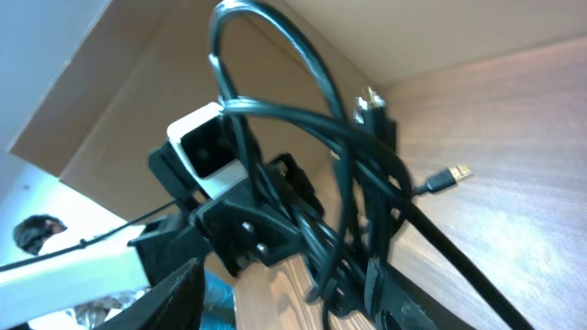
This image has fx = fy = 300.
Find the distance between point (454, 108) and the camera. 55.1 cm.
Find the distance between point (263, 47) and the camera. 88.0 cm.
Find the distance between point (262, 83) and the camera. 89.6 cm.
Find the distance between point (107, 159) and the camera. 87.2 cm.
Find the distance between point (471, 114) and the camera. 50.5 cm.
